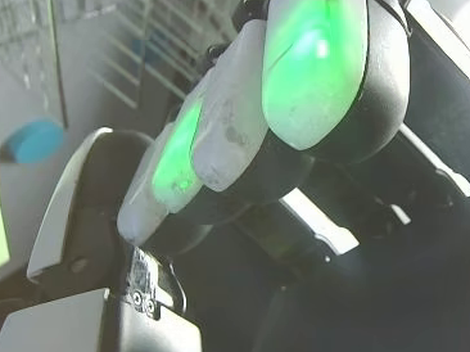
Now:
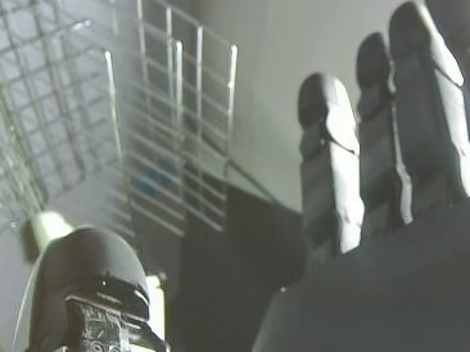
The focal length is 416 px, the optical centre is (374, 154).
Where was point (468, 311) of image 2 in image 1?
on the gripper
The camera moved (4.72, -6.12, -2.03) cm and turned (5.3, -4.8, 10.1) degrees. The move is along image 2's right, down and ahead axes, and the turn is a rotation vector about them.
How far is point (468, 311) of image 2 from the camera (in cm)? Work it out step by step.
Match in image 1: it moves with the camera, so can't triangulate
Estimated depth ≈ 6.8 cm
